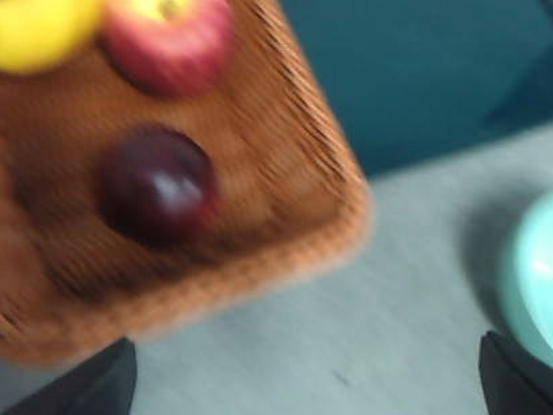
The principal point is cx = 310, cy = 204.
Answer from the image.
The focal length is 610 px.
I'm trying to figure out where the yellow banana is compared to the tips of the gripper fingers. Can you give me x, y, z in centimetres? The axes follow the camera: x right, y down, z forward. (-14.3, -11.7, 18.1)
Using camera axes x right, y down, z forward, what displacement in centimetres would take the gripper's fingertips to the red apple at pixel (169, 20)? (-7.3, -12.4, 19.3)
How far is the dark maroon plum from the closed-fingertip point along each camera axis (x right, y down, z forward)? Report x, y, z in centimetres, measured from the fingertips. (-7.3, -3.7, 16.5)
